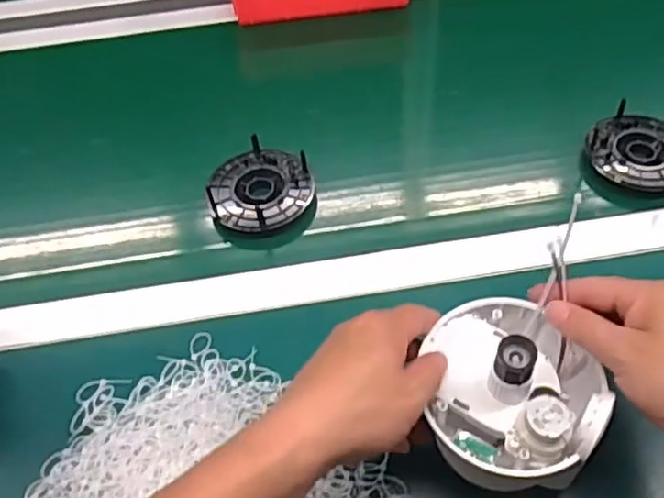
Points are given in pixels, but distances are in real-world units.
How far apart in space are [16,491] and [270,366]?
0.645 feet

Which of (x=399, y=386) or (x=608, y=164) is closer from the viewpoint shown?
(x=399, y=386)

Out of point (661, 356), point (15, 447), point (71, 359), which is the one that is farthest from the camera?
point (71, 359)

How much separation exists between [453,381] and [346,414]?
10.7 cm

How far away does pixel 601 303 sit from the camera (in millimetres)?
398

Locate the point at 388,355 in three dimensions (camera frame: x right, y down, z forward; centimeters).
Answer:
(3.2, 6.0, 36.4)

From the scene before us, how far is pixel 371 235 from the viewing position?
1.950ft

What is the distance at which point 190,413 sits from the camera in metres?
0.474

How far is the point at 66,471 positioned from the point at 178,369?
0.335 feet

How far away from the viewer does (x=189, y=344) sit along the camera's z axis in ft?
1.728

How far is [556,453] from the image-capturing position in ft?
1.241

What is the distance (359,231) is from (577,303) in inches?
9.23

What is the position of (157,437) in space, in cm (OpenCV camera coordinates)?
(-12.2, 13.2, 45.8)

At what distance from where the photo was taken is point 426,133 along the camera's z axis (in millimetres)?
994

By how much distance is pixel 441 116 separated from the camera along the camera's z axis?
1037mm

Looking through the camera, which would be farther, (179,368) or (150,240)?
(150,240)

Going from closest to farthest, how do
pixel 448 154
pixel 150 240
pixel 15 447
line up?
pixel 15 447, pixel 150 240, pixel 448 154

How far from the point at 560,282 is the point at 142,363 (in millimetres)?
328

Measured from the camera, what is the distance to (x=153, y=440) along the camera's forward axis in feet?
1.498

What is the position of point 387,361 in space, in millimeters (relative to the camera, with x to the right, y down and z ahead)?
(31, 63, 362)

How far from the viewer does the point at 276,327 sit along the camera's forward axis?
53.1 cm

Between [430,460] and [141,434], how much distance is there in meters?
0.208

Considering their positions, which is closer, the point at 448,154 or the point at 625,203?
the point at 625,203
